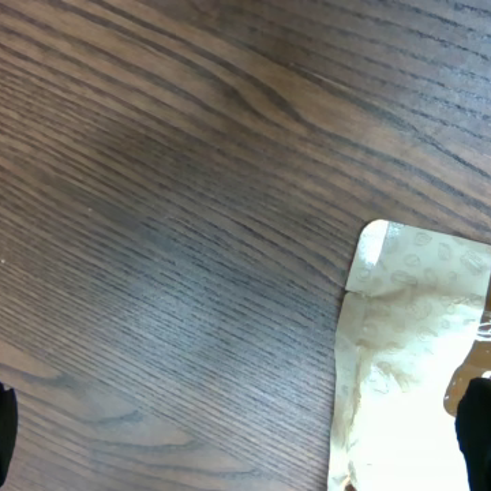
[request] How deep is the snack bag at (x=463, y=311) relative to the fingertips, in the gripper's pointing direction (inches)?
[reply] Still 2.4 in.
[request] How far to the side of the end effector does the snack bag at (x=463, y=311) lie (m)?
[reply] Roughly 0.086 m right for the snack bag at (x=463, y=311).
